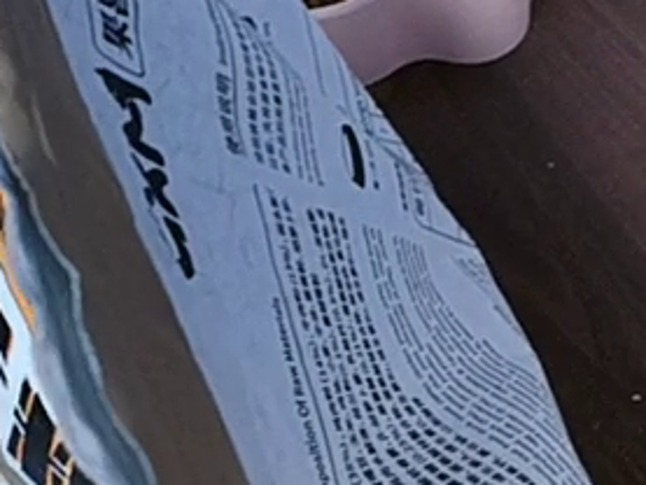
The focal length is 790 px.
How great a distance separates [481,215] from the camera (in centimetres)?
39.7

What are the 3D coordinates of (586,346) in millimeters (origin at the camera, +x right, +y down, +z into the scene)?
(125, 52, 363)

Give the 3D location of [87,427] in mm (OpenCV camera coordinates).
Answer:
(-25, 21, 82)

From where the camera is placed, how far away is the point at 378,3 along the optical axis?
0.400m

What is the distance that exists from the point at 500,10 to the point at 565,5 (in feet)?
0.213

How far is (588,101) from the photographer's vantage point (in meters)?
0.421

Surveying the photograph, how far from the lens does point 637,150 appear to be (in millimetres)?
405

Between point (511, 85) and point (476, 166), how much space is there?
0.058 m

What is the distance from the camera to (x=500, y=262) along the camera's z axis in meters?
0.385

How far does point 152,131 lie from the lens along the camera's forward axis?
0.130m

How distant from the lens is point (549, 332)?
14.51 inches

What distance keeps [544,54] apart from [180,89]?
1.117 ft

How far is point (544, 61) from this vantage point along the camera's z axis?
434mm

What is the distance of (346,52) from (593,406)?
0.220m

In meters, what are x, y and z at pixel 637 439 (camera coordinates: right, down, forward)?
(0.145, 0.094, 0.342)

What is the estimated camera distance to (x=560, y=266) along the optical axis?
382 mm
